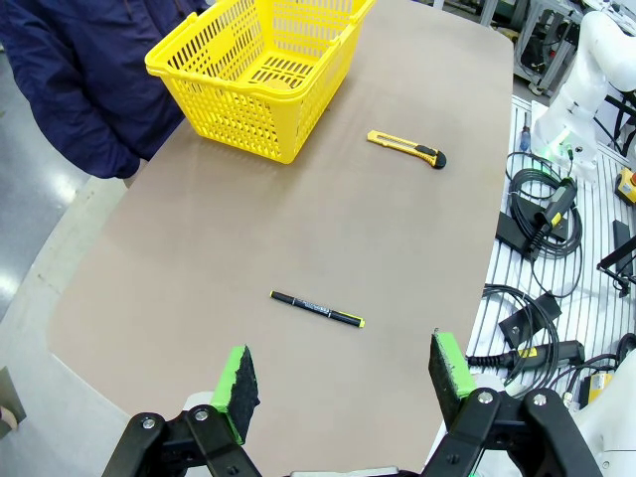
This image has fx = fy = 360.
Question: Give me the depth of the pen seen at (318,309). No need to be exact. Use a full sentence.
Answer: Relative to the camera, the pen seen at (318,309) sits at a depth of 0.48 m.

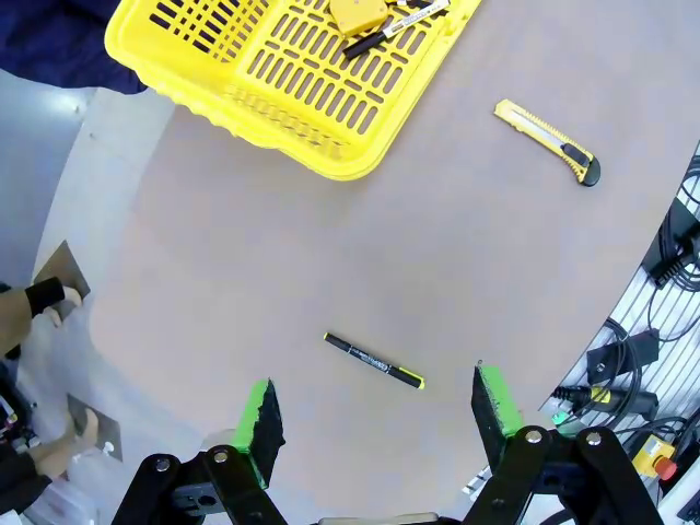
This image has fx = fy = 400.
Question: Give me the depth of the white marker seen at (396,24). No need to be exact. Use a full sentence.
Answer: Relative to the camera, the white marker seen at (396,24) sits at a depth of 0.38 m.

